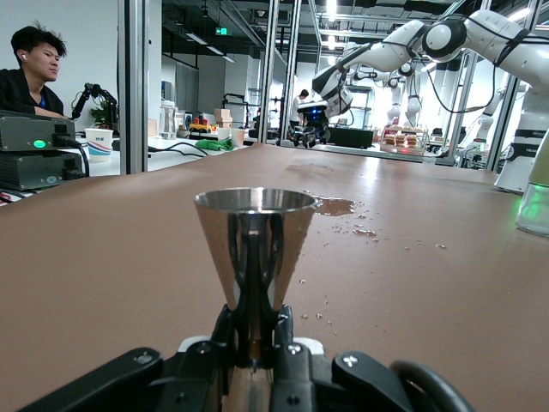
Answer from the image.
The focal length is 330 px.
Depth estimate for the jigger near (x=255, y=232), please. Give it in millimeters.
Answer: 110 mm.
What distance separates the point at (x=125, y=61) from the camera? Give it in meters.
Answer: 0.595 m.
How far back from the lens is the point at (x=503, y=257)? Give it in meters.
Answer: 0.440 m.
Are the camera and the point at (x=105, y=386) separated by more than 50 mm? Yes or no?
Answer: Yes.
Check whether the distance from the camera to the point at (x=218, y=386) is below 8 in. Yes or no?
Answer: Yes.
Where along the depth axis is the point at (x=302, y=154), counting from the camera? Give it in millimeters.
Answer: 1544 mm.
